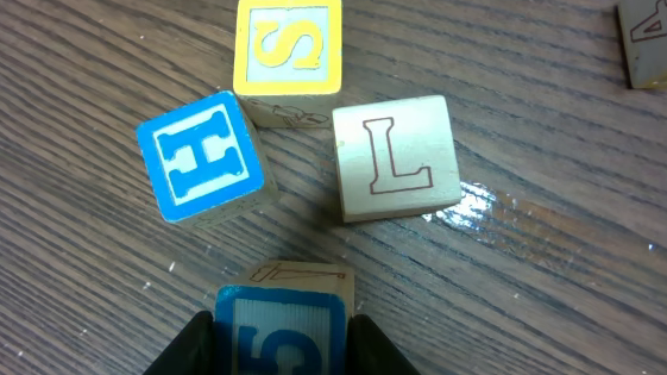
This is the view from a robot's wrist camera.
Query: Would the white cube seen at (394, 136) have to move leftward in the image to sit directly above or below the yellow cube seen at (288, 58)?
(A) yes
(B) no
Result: A
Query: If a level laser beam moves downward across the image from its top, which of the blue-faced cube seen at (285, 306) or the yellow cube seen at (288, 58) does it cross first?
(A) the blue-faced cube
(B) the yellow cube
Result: B
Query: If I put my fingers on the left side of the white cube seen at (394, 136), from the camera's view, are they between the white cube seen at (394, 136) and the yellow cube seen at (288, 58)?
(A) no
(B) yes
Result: B
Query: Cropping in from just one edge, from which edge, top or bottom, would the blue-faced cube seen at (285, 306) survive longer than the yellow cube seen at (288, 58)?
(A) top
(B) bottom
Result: A
